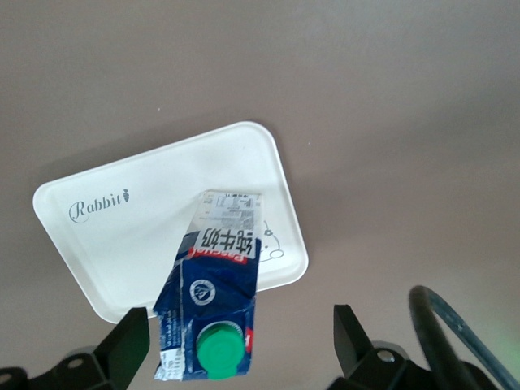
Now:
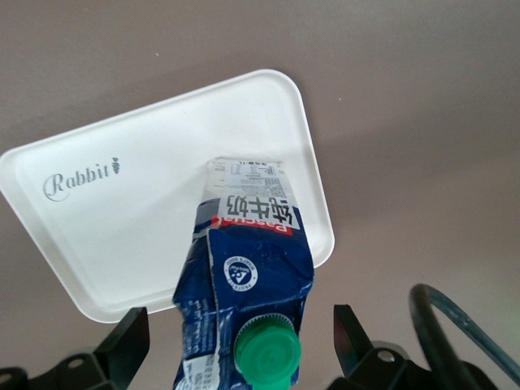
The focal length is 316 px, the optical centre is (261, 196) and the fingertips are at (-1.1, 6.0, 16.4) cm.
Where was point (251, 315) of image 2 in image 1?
[209, 322]
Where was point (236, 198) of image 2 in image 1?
[212, 231]
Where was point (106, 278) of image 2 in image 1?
[116, 285]
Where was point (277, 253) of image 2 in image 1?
[231, 277]
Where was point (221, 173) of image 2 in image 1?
[208, 205]
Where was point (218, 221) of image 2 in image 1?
[193, 252]
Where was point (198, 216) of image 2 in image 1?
[181, 245]
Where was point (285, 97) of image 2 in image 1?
[263, 142]
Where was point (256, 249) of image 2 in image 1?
[216, 274]
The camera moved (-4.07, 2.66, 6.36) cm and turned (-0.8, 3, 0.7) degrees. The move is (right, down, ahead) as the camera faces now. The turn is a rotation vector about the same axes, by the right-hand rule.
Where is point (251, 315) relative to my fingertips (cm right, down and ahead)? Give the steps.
Same point in image 1: (209, 322)
Lens distortion: small
Without the rotation = (209, 322) rotated by (0.8, -3, -0.7) degrees = (194, 319)
Parallax in x = 194 - 251 = -57 px
Pixels from centre = 194 - 261 = -67 px
Depth = (focal length * move right - pixels from centre * move ahead) / parallax = (316 * (-4.07) - (-67) * 6.36) / (-57) = (-1286.12 - (-426.12)) / (-57) = -860 / (-57) = 15.1 cm
Right of the camera = (x - centre x) * depth / focal length = (251 - 261) * 15.1 / 316 = -0.5 cm
Down from the camera = (y - centre y) * depth / focal length = (315 - 196) * 15.1 / 316 = 5.7 cm
From the fingertips = (right, down, depth) - fingertips = (-0.5, 5.7, 15.1) - (-1.1, 6.0, 16.4) = (0.6, -0.3, -1.3) cm
Between the fingers? yes
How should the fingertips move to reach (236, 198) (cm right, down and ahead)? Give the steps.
Same point in image 1: (212, 231)
Lens distortion: small
Without the rotation = (212, 231) rotated by (0.8, -3, -0.7) degrees = (195, 228)
Parallax in x = 195 - 236 = -41 px
Pixels from centre = 195 - 261 = -66 px
Depth = (focal length * move right - pixels from centre * move ahead) / parallax = (316 * (-4.07) - (-66) * 6.36) / (-41) = (-1286.12 - (-419.76)) / (-41) = -866.36 / (-41) = 21.1 cm
Right of the camera = (x - centre x) * depth / focal length = (236 - 261) * 21.1 / 316 = -1.7 cm
Down from the camera = (y - centre y) * depth / focal length = (198 - 196) * 21.1 / 316 = 0.1 cm
From the fingertips = (right, down, depth) - fingertips = (-1.7, 0.1, 21.1) - (-1.1, 6.0, 16.4) = (-0.6, -5.9, 4.7) cm
Between the fingers? no
